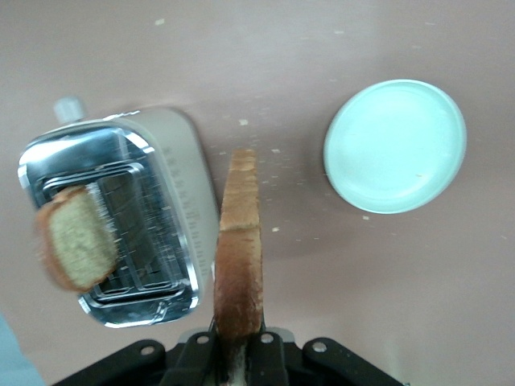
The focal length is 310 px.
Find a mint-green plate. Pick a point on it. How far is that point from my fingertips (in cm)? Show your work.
Where the fingertips would meet: pixel (240, 314), depth ≈ 16.4 cm
Mint-green plate: pixel (396, 140), depth ≈ 46.7 cm
Forward = object depth - fingertip depth = 46.7 - 16.4 = 30.3 cm
Right of the fingertips ≈ 21.5 cm
Down from the fingertips ≈ -14.7 cm
Total distance = sqrt(forward^2 + right^2 + down^2) = sqrt(30.3^2 + 21.5^2 + (-14.7)^2) = 40.0 cm
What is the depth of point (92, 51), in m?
0.44
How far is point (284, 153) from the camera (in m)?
0.49
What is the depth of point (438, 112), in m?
0.44
